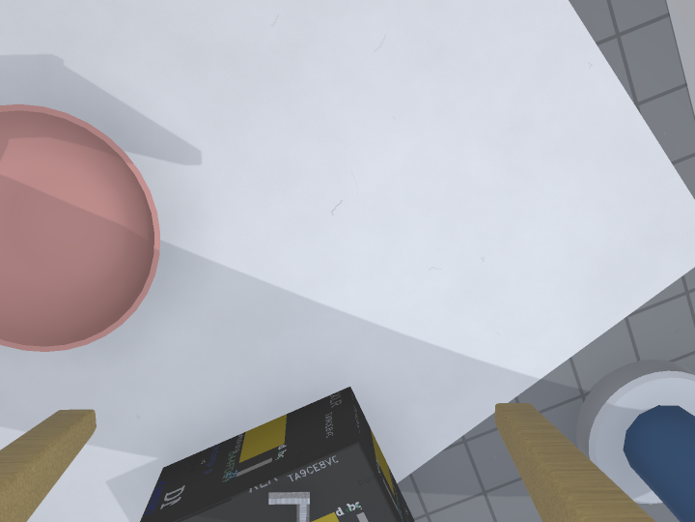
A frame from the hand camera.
The depth of the bowl at (69,231) is 34 cm.
The surface at (247,486) is at a depth of 32 cm.
Between the surface at (9,122) and the surface at (341,320), the greater distance from the camera belongs to the surface at (341,320).
The surface at (597,438) sits 37 cm from the camera.
The estimated depth of the surface at (377,242) from the camera is 36 cm.
The distance from the camera to the surface at (482,175) comes out to 35 cm.
The range from the camera to the surface at (494,81) is 34 cm.
